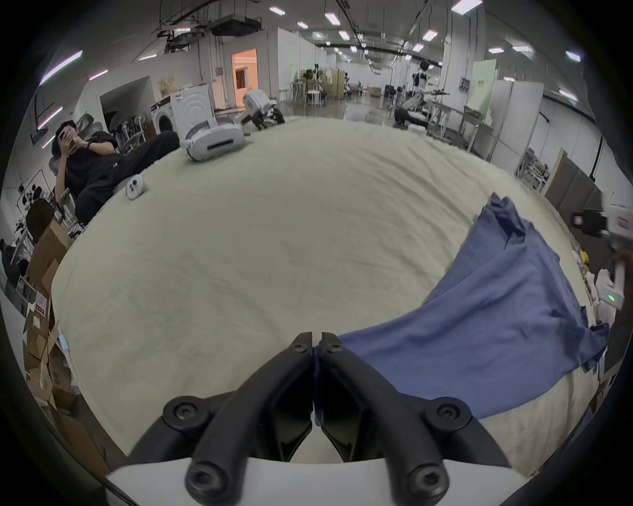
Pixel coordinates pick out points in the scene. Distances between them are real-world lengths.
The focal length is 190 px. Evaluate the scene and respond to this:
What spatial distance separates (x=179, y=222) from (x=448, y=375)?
0.404m

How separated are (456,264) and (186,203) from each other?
44.4 centimetres

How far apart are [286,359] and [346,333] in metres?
0.085

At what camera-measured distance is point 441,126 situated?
2649 millimetres

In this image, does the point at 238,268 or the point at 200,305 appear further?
the point at 238,268

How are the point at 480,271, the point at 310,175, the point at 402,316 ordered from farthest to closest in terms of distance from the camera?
1. the point at 310,175
2. the point at 480,271
3. the point at 402,316

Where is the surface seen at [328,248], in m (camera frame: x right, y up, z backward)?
(0.014, 0.006, -0.218)

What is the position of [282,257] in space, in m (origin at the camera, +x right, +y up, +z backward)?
(-0.038, -0.005, -0.208)

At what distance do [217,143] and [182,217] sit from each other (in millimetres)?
276

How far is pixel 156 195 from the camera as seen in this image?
12.55 inches

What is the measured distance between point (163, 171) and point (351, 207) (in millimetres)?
575

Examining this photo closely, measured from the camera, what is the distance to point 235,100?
4.601 m

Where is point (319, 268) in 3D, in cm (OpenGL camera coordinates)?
(0.3, -1.7, -19.9)

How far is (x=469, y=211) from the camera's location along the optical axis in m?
0.287

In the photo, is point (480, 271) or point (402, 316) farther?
point (480, 271)

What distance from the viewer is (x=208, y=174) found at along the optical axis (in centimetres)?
35.6

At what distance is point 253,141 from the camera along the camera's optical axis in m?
0.494

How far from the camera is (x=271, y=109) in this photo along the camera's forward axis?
621mm

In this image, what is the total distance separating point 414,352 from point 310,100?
221.55 inches

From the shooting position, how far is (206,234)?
0.232m

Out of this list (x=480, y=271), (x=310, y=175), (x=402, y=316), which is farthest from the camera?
(x=310, y=175)

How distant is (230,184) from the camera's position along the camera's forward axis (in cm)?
31.6

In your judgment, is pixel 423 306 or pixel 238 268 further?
pixel 238 268
